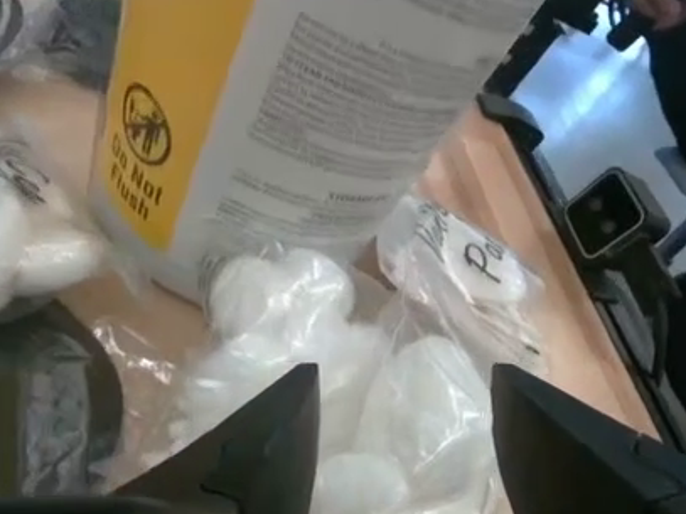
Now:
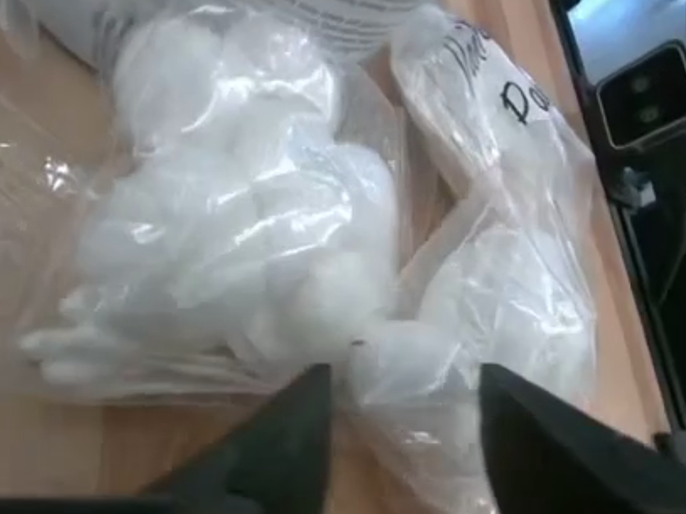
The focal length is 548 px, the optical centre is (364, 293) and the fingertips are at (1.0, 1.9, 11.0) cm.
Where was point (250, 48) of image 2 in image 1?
[292, 270]
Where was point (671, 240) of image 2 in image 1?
[655, 325]
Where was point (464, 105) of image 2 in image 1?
[436, 271]
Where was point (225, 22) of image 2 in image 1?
[276, 257]
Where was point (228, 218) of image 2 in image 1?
[271, 372]
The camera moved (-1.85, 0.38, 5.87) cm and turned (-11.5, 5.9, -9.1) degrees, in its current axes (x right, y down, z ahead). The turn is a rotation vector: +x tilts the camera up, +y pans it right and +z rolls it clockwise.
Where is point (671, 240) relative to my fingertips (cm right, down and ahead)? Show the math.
Match in image 1: (655, 325)
Lens distortion: small
Without the rotation = (655, 325) rotated by (11.5, -5.9, 9.1) degrees = (587, 255)
Disparity in x = 587 - 671 = -84 px
Pixels from centre = 587 - 364 = 223 px
Depth = (focal length · move right - pixels from centre · move ahead) / disparity = (548 · (-1.85) - 223 · 5.87) / (-84) = (-1013.8 - 1309.01) / (-84) = -2322.81 / (-84) = 27.7 cm
Right of the camera = (x - centre x) · depth / focal length = (671 - 364) · 27.7 / 548 = 15.5 cm
Down from the camera = (y - centre y) · depth / focal length = (240 - 293) · 27.7 / 548 = -2.7 cm
From the fingertips = (right, down, depth) - fingertips = (15.5, -2.7, 27.7) - (1.0, 1.9, 11.0) = (14.5, -4.6, 16.7) cm
If I closed now, would that point be between the fingertips? no
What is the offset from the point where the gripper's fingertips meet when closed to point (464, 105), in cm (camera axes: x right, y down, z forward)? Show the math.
Match in image 1: (436, 271)
Lens distortion: small
Without the rotation = (436, 271) rotated by (11.5, -5.9, 9.1) degrees = (392, 167)
Disparity in x = 392 - 464 = -72 px
Pixels from centre = 392 - 364 = 28 px
Depth = (focal length · move right - pixels from centre · move ahead) / disparity = (548 · (-1.85) - 28 · 5.87) / (-72) = (-1013.8 - 164.36) / (-72) = -1178.16 / (-72) = 16.4 cm
Right of the camera = (x - centre x) · depth / focal length = (464 - 364) · 16.4 / 548 = 3.0 cm
Down from the camera = (y - centre y) · depth / focal length = (105 - 293) · 16.4 / 548 = -5.6 cm
From the fingertips = (right, down, depth) - fingertips = (3.0, -5.6, 16.4) - (1.0, 1.9, 11.0) = (2.0, -7.5, 5.4) cm
If I closed now, would that point be between the fingertips? no
